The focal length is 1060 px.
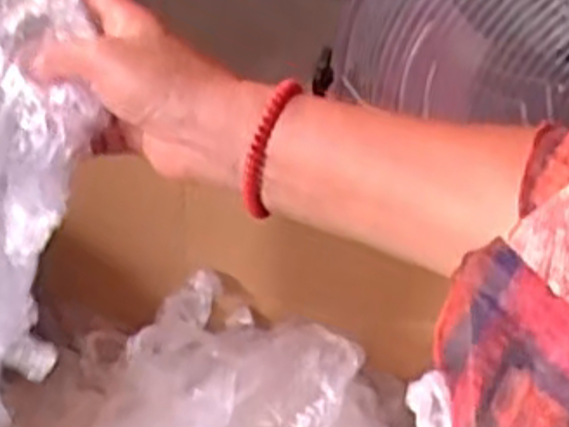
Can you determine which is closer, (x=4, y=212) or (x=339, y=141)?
(x=339, y=141)

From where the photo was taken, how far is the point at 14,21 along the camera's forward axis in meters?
0.523

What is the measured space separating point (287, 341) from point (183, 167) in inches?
13.07

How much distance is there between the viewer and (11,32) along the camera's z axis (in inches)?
20.61

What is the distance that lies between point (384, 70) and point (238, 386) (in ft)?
1.317

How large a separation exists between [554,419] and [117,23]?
0.904ft

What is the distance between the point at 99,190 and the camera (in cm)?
79.7

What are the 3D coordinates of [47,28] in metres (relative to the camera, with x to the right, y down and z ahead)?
(-0.118, -0.092, 0.525)

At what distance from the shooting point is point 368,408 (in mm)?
832

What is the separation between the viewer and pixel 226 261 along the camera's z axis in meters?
0.824

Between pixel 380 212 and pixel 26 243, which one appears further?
pixel 26 243

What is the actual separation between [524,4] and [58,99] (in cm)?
50.4

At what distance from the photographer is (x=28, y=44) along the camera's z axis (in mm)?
523

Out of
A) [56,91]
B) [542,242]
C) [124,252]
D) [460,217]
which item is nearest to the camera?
[542,242]

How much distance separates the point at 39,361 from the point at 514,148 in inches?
14.85

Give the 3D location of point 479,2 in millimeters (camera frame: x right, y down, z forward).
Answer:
(163, -176, 874)

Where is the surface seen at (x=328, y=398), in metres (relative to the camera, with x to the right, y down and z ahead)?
(0.030, 0.127, 0.742)

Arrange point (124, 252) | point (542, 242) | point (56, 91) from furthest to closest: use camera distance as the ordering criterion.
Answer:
point (124, 252), point (56, 91), point (542, 242)

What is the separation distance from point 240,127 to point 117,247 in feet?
1.335

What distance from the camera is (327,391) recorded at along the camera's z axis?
0.745m

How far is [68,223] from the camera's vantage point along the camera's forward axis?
2.692 ft

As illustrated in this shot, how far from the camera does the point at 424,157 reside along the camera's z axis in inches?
16.63

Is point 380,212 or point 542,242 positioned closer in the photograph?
point 542,242
